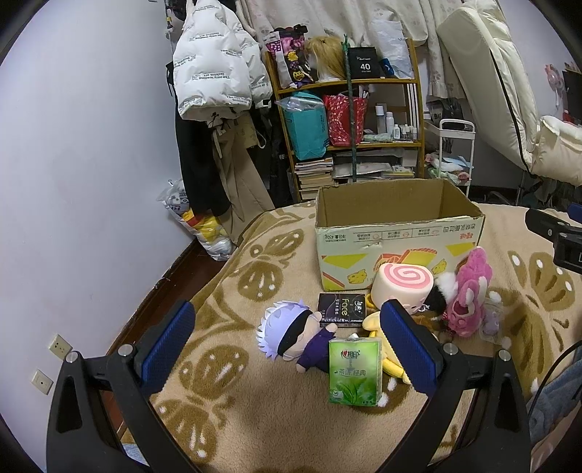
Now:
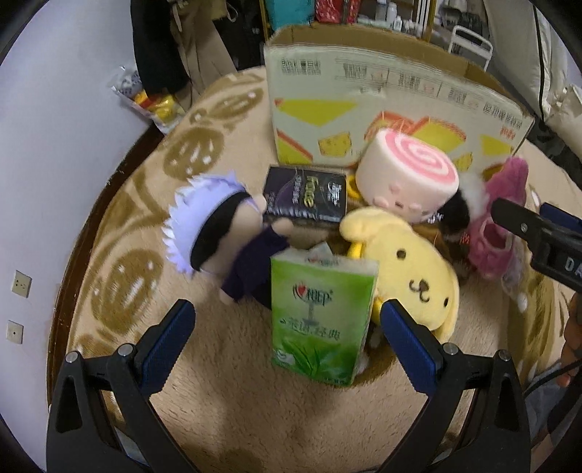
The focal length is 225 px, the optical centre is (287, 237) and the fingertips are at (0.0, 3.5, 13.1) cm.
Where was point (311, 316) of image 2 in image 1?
[350, 365]
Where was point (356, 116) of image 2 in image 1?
[367, 260]
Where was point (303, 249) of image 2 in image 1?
[343, 337]
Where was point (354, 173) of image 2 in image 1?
[369, 292]
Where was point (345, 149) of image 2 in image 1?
[363, 279]
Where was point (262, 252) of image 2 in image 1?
[321, 341]
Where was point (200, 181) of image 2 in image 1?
[281, 304]
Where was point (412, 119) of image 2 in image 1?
[399, 254]
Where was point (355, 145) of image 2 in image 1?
[369, 275]
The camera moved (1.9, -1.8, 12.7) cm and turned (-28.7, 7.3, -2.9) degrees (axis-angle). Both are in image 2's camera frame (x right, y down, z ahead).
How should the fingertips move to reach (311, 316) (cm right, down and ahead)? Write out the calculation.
Same point in image 1: (350, 365)
Lens distortion: too large to triangulate
Depth ≈ 10.3 cm
Right of the camera ≈ 1.1 cm
Down from the camera ≈ 3.8 cm
From the fingertips = (right, down, depth) − fingertips = (1.1, 3.8, 10.3) − (0.0, 3.5, 13.1) = (1.1, 0.3, -2.8) cm
Would closing now pinch that exact spot? maybe
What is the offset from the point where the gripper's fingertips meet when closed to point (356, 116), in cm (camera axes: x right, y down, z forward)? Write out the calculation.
Same point in image 1: (367, 260)
Lens distortion: too large to triangulate
Depth ≈ 14.6 cm
Right of the camera ≈ 5.1 cm
Down from the camera ≈ -9.0 cm
From the fingertips = (right, down, depth) − fingertips = (5.1, -9.0, 14.6) − (0.0, 3.5, 13.1) = (5.1, -12.5, 1.5) cm
Would closing now pinch that exact spot? no
